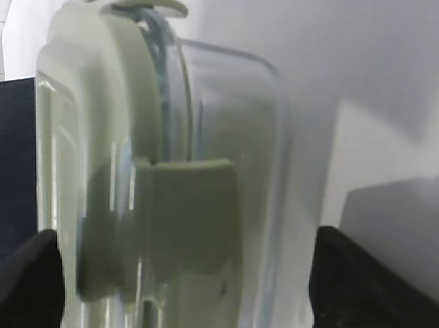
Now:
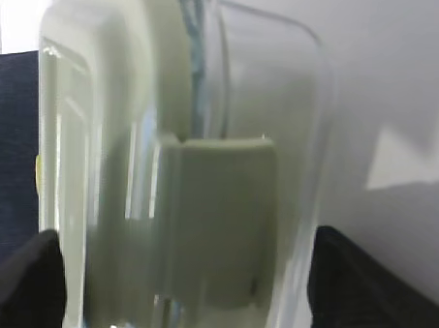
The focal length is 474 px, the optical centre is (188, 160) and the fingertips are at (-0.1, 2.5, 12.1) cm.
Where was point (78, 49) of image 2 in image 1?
[67, 85]
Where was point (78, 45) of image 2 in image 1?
[67, 82]
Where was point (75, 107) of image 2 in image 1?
[66, 135]
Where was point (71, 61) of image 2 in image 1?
[62, 94]
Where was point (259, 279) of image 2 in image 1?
[228, 281]
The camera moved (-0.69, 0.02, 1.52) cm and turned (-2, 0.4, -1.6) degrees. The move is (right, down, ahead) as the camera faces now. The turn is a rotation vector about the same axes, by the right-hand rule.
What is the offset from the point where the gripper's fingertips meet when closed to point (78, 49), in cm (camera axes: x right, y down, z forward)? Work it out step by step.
In image 1: (67, 85)
Lens distortion: small
Without the rotation = (67, 85) rotated by (2, -0.4, 1.6) degrees = (65, 64)
Parallax in y = 64 - 49 = 15 px
Pixels from centre = 64 - 160 = -96 px
Depth = (focal length * move down - pixels from centre * move ahead) / parallax = (474 * 0.02 - (-96) * 1.52) / 15 = (9.48 - (-145.92)) / 15 = 155.4 / 15 = 10.4 cm
Right of the camera = (x - centre x) * depth / focal length = (78 - 188) * 10.4 / 474 = -2.4 cm
Down from the camera = (y - centre y) * depth / focal length = (49 - 160) * 10.4 / 474 = -2.4 cm
Offset = (right, down, depth) - fingertips = (-2.4, -2.4, 10.4) - (-0.1, 2.5, 12.1) = (-2.3, -4.9, -1.7) cm
Between the fingers? no
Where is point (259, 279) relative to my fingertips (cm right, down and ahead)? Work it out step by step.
In image 1: (228, 281)
Lens distortion: small
Without the rotation = (228, 281) rotated by (2, -0.4, 1.6) degrees = (221, 264)
Parallax in x = 221 - 259 = -38 px
Pixels from centre = 221 - 188 = 33 px
Depth = (focal length * move right - pixels from centre * move ahead) / parallax = (474 * (-0.69) - 33 * 1.52) / (-38) = (-327.06 - 50.16) / (-38) = -377.22 / (-38) = 9.9 cm
Right of the camera = (x - centre x) * depth / focal length = (259 - 188) * 9.9 / 474 = 1.5 cm
Down from the camera = (y - centre y) * depth / focal length = (279 - 160) * 9.9 / 474 = 2.5 cm
Offset = (right, down, depth) - fingertips = (1.5, 2.5, 9.9) - (-0.1, 2.5, 12.1) = (1.6, 0.0, -2.2) cm
Between the fingers? yes
